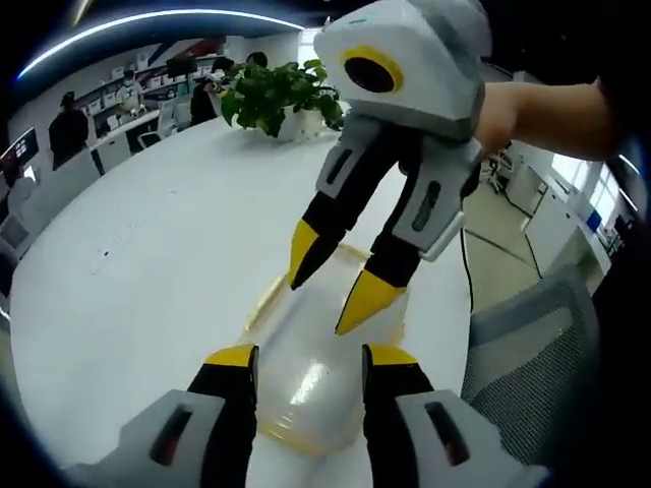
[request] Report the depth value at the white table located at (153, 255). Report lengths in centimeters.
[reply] 27.2 cm
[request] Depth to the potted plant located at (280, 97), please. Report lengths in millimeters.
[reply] 466 mm
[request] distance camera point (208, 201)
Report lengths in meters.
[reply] 0.377 m
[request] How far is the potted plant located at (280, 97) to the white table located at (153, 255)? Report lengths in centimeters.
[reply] 48.2 cm
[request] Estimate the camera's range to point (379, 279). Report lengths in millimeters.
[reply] 109 mm
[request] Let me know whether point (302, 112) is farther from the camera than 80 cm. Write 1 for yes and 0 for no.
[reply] 0
